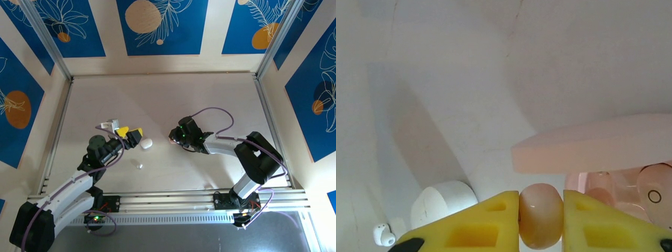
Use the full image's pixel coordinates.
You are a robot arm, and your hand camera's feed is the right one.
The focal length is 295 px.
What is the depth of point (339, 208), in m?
0.429
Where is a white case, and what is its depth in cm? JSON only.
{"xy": [443, 201], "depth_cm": 17.4}
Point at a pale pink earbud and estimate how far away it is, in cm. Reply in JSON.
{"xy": [541, 221], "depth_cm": 8.2}
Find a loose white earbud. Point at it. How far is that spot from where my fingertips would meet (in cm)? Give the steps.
Where the fingertips would meet: at (542, 208), depth ≈ 9.4 cm
Loose white earbud: at (383, 233), depth ≈ 28.9 cm
Ahead = object depth - fingertip depth = 28.9 - 9.4 = 19.5 cm
Right of the fingertips ≈ -15.5 cm
Down from the fingertips ≈ 9.6 cm
Total distance = √(ahead² + right² + down²) = √(19.5² + (-15.5)² + 9.6²) = 26.7 cm
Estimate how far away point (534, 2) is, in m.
0.149
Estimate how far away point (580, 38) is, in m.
0.132
